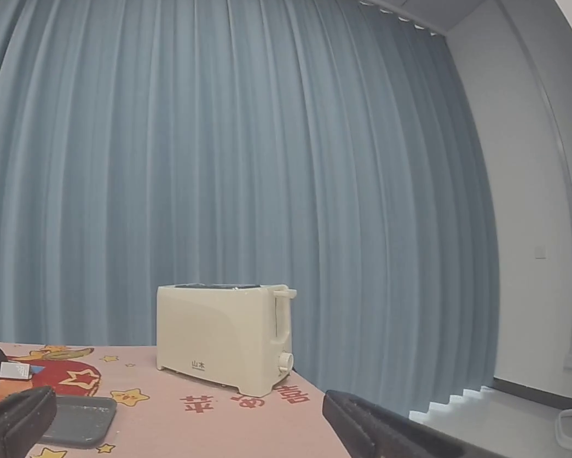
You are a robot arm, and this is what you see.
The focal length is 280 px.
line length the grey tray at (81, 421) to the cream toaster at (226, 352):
22 cm
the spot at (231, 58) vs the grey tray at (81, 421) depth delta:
118 cm
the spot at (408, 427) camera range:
7 cm
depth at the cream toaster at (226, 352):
40 cm
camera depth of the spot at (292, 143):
146 cm
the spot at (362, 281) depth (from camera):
151 cm
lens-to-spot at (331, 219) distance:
149 cm
